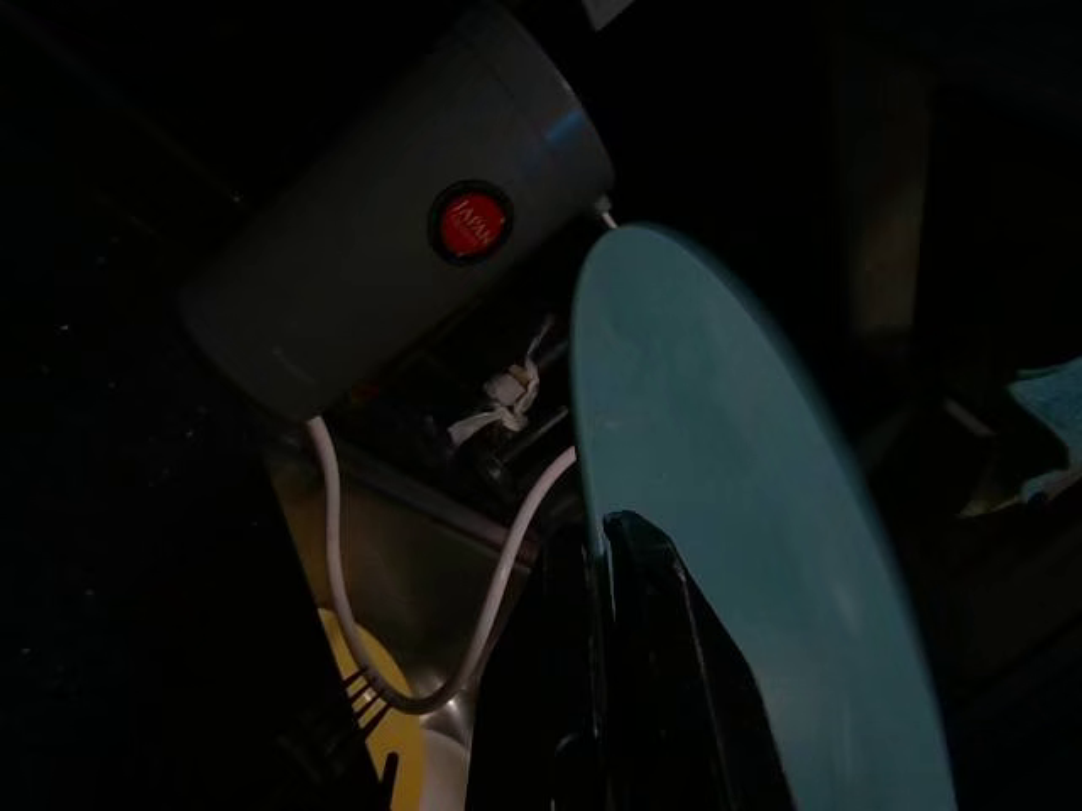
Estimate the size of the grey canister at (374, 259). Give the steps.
Real size ≈ 23.5 cm
Edges: (241, 388), (563, 78)
Size in the image = √((563 − 241)² + (388 − 78)²) = 447 px
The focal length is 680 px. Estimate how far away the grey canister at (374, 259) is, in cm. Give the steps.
Distance = focal length × real size ÷ size in the image = 680 × 23.5 ÷ 447 = 35.7 cm
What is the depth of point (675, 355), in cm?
19.5
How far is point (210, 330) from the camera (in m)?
0.359
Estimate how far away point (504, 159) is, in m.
0.352
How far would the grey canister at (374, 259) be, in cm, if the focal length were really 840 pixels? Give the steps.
Distance = focal length × real size ÷ size in the image = 840 × 23.5 ÷ 447 = 44.2 cm
